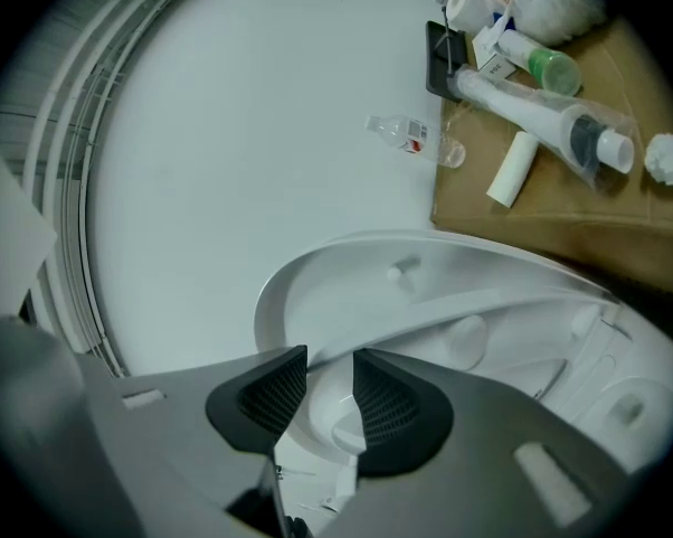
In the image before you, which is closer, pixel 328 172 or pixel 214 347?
pixel 328 172

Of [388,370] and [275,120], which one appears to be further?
[275,120]

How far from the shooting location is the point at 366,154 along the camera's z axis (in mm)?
363

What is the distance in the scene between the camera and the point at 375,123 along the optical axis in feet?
0.864

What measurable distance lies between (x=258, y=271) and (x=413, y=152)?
1.566ft

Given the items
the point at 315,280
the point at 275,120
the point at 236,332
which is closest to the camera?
the point at 315,280

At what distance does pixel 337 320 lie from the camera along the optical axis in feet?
0.717

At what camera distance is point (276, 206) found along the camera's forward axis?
40.6cm

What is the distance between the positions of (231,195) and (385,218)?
0.418 metres

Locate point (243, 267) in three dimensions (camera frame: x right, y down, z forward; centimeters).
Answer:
(-27.0, -0.3, 45.2)

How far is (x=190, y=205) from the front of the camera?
411 millimetres

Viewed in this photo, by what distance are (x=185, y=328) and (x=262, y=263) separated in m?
0.486

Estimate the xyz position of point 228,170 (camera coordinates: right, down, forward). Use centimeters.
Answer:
(-30.1, -27.4, 38.3)

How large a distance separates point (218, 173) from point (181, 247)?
0.278m

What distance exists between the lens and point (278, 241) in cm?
42.8

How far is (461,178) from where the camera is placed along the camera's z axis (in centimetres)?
27.4

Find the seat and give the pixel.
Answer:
(460, 279)

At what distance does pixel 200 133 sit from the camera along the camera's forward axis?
1.155ft
